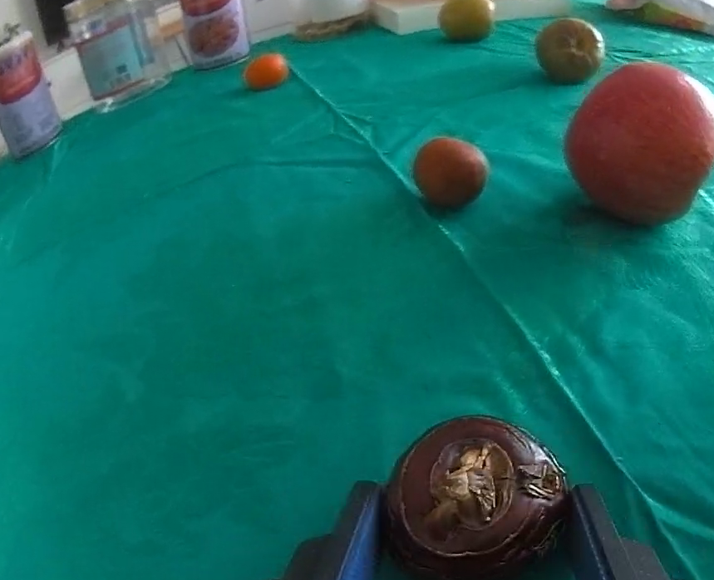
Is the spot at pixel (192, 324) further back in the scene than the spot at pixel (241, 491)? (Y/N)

Y

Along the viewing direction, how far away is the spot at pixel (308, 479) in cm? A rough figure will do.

13

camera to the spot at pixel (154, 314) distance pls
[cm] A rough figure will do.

20

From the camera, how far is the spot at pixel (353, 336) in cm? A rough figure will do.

17

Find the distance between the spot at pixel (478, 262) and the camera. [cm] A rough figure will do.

18

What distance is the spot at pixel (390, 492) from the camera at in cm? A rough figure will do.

11

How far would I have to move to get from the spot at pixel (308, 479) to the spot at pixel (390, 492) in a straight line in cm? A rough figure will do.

3

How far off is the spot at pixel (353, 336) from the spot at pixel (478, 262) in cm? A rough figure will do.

5

